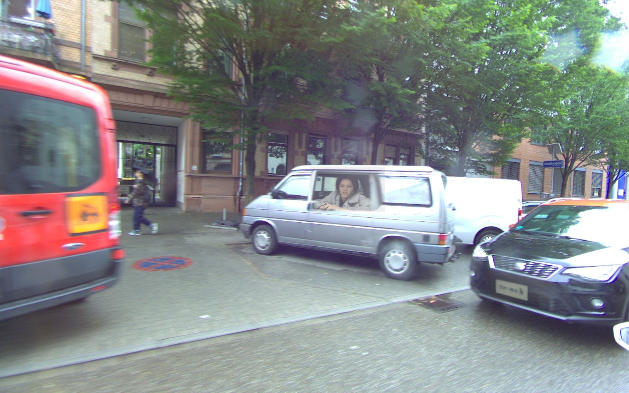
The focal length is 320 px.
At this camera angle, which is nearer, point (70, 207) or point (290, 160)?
point (70, 207)

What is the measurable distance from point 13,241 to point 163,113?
37.1 ft

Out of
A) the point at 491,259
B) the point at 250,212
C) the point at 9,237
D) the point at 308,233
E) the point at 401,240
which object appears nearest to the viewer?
the point at 9,237

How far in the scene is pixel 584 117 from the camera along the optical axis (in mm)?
18438

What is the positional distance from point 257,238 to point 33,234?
14.5ft

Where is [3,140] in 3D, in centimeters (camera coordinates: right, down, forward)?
(-255, -46, 262)

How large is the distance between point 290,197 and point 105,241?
12.4 feet

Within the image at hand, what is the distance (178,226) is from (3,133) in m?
7.21

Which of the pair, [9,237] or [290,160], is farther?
[290,160]

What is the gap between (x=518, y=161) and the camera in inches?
970

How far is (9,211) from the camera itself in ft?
8.84

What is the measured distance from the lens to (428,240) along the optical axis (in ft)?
17.8

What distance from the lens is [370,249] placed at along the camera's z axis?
5.93 meters

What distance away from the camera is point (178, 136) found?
47.1 feet

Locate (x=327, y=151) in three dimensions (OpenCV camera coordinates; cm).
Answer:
(54, -222, 1586)

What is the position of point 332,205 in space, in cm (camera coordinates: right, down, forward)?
(29, 12, 624)

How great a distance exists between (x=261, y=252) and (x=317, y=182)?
1.97m

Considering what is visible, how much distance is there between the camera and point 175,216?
11254mm

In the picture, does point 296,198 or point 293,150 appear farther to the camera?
point 293,150

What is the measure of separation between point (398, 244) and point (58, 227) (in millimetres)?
4780

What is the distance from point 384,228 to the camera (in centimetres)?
571

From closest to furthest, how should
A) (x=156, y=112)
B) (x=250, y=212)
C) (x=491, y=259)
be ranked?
(x=491, y=259) → (x=250, y=212) → (x=156, y=112)

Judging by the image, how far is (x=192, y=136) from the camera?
1284 centimetres
